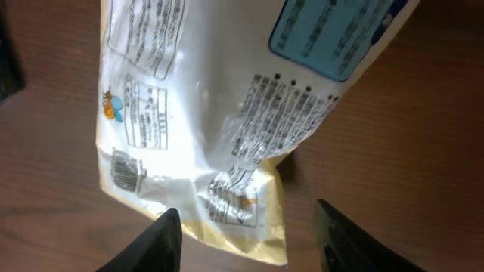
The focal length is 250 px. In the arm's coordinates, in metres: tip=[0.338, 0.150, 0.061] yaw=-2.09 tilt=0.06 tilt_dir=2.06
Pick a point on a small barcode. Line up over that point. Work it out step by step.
Small barcode: pixel (127, 172)
Spot straight below the gripper: (242, 173)
Gap right in the image ≈ -0.064 m
Gap up in the image ≈ -0.008 m
Image right, in the arm's axes = (cos(yaw), sin(yaw)) = (cos(-2.09), sin(-2.09)) = (-0.496, -0.868)
Image up, in the arm's axes = (-sin(yaw), cos(yaw)) = (0.868, -0.496)
Move = gap right × image right + gap up × image up = -0.064 × (-0.496, -0.868) + (-0.008) × (0.868, -0.496) = (0.025, 0.060) m
New position = tip + move = (0.338, 0.150) + (0.025, 0.060) = (0.363, 0.210) m
Distance to move = √(0.025² + 0.060²) = 0.065 m
Lined up before the move (within 0.02 m)? 0.065 ≥ 0.02, so no
